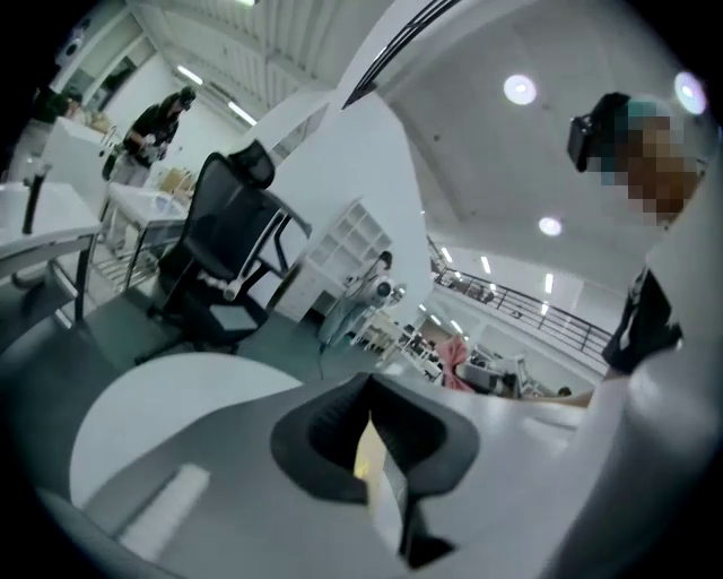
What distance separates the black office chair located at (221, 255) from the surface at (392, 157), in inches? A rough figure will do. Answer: Roughly 121 inches in a straight line.
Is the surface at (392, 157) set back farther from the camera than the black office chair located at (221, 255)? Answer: Yes.
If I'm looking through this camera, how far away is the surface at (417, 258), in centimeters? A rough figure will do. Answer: Looks like 375 centimeters.
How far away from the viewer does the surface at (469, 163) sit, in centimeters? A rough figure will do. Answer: That's 402 centimeters.
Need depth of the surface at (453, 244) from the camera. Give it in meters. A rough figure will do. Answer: I'd say 6.60 meters.
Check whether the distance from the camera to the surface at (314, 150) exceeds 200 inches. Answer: No.
